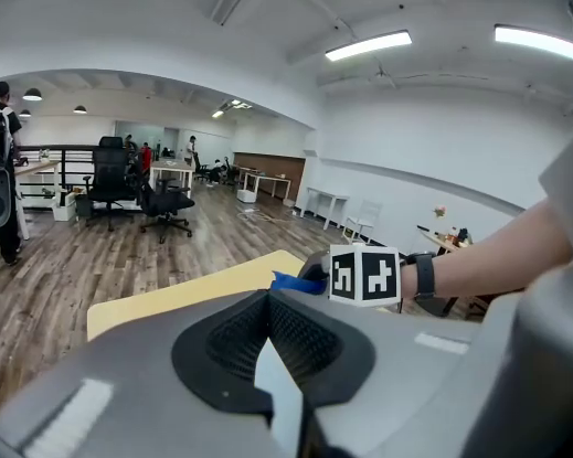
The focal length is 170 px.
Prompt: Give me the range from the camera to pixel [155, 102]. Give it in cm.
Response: Around 337.3 cm

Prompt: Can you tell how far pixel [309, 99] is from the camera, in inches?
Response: Around 126.4 in

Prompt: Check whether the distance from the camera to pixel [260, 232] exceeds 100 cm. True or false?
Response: True

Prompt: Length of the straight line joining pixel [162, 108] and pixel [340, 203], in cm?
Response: Around 615.3 cm

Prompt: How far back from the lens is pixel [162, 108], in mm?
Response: Around 3624 mm

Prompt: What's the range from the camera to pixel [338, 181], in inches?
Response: Around 147.7 in

